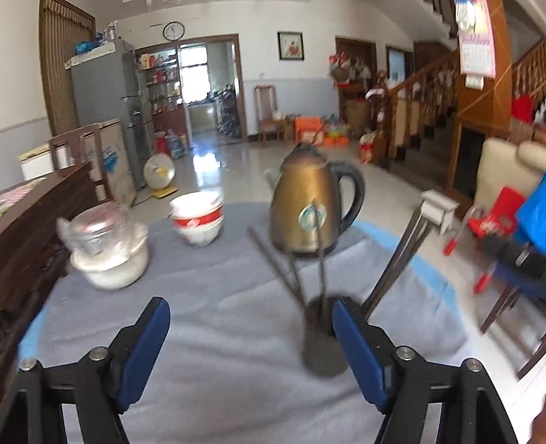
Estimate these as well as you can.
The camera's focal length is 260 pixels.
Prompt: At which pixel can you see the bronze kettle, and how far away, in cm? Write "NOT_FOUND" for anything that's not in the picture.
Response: x=308, y=212, 51 centimetres

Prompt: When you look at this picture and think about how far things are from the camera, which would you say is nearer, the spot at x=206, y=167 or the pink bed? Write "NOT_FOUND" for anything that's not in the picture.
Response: NOT_FOUND

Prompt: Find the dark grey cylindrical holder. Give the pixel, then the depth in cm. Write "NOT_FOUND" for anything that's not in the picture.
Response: x=321, y=349, 28 centimetres

